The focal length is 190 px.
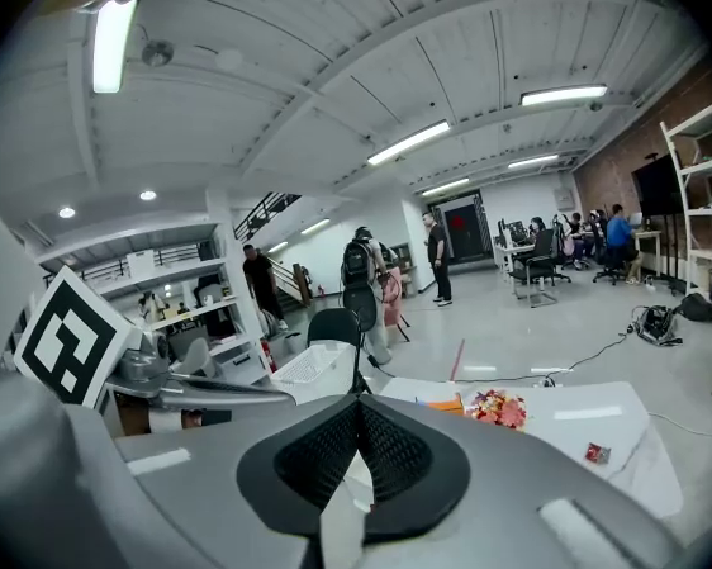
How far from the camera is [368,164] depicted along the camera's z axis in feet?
11.04

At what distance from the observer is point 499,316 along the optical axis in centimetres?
204.6

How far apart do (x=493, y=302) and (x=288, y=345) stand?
318.4 cm

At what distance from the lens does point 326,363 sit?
1.01 meters

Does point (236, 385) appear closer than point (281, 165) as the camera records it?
Yes

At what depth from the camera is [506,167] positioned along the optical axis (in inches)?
145.67

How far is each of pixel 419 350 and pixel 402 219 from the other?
11.228ft

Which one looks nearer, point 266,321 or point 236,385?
point 236,385

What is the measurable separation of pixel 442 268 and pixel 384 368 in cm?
198.6

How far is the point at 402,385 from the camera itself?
30.08 inches

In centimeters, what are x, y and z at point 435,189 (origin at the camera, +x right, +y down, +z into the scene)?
(201.3, -246.7, 449.9)

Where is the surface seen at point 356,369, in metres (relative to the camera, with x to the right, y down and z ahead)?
(0.003, 0.407, 0.867)

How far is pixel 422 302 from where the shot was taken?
364.8 cm

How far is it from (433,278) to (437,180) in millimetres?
2633

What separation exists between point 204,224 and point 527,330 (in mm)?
3453

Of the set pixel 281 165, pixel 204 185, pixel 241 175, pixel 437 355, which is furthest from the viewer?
pixel 281 165

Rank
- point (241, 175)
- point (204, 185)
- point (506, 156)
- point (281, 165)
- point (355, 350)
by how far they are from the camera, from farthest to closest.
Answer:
point (506, 156), point (281, 165), point (241, 175), point (204, 185), point (355, 350)

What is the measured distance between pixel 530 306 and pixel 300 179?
4.20m

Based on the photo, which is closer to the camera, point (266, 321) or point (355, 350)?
point (355, 350)

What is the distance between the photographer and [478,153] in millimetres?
3411

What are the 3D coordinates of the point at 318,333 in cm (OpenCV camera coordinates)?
(-22.7, 29.7, 112.2)

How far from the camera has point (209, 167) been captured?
2.04m

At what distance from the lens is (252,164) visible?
7.015 feet
